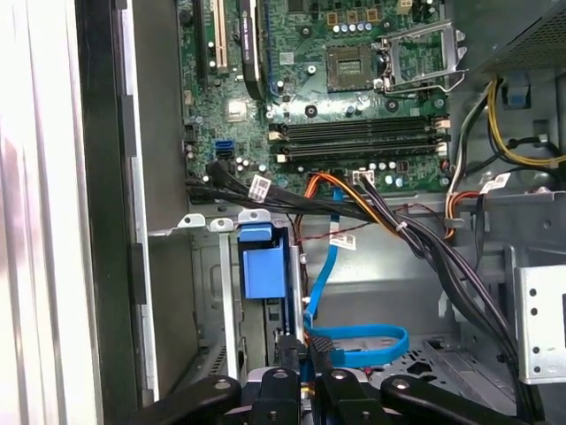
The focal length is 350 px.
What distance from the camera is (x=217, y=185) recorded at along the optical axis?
29.4 centimetres

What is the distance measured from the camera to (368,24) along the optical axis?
0.319 meters

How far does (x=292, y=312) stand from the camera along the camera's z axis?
200 millimetres

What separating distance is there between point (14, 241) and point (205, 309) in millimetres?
214

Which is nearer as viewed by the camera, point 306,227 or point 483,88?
point 306,227

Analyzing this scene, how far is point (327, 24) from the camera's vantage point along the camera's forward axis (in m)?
0.323

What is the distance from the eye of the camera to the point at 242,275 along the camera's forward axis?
19.0 cm

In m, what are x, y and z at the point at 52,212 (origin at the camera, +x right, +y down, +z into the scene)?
(-0.236, -0.006, 0.359)

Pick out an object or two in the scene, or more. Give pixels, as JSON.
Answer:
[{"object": "looped blue data cable", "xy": [359, 342]}]

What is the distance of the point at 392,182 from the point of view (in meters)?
0.324

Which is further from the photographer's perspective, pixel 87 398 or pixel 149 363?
pixel 87 398

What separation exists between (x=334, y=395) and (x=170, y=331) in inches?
7.39

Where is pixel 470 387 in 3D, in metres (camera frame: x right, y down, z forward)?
(0.133, 0.120, 0.245)

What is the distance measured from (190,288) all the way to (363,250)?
17.1 centimetres

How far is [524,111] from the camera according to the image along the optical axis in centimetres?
33.1

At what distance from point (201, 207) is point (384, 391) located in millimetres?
266

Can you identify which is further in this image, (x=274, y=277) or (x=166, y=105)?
(x=166, y=105)

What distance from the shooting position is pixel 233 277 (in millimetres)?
198
